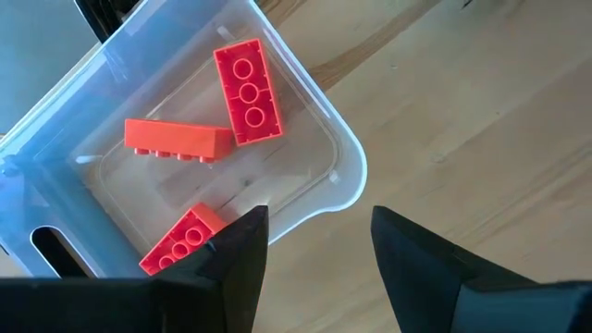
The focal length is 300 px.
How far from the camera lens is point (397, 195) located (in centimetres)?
21.7

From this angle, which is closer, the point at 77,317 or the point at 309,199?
the point at 77,317

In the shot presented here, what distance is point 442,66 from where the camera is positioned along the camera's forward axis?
202 mm

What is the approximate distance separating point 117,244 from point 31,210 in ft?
0.20

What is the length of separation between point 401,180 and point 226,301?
0.18 m

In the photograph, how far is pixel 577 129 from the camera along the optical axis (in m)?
0.20

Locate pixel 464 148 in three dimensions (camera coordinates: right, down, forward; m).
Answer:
(0.116, -0.015, 0.207)

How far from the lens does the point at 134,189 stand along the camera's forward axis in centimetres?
24.3

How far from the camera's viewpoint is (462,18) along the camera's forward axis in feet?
0.64

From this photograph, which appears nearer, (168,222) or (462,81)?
(462,81)

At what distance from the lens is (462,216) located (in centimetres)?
21.3

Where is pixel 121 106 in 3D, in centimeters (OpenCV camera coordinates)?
(-13.7, -4.8, 23.0)

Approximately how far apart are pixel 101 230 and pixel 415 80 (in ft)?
0.86

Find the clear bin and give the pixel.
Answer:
(347, 171)

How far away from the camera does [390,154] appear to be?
21.4 centimetres

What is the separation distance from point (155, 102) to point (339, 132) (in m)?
0.14

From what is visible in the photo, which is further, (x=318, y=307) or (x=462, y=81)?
(x=318, y=307)

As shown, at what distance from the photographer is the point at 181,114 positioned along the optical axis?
228 mm
